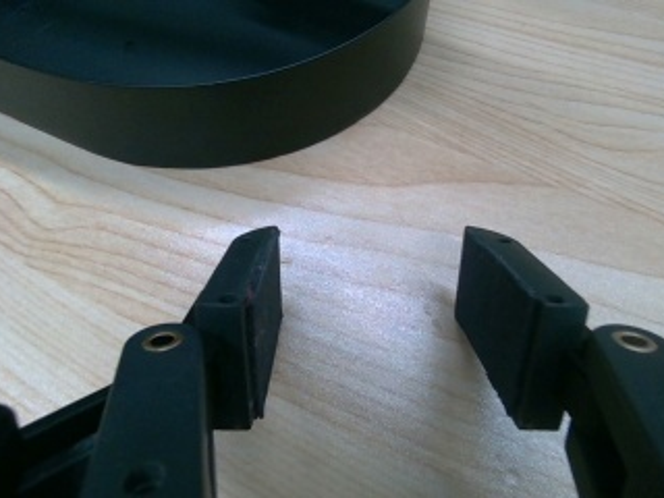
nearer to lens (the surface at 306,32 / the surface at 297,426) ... the surface at 297,426
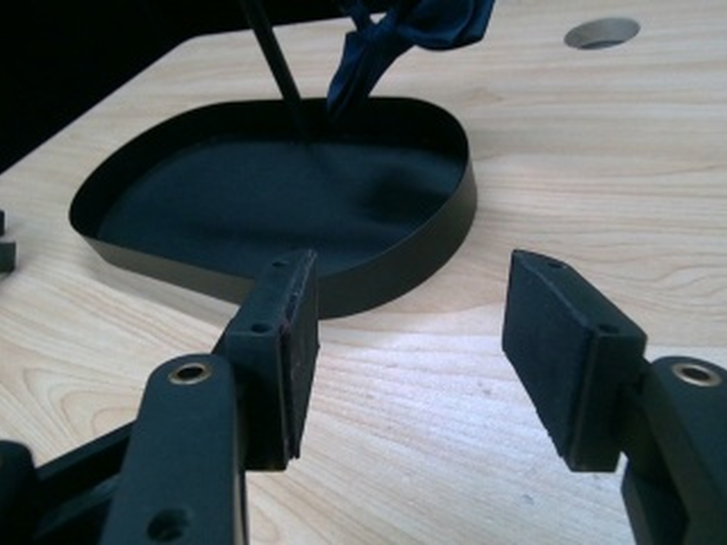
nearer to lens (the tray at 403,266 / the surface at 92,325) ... the tray at 403,266
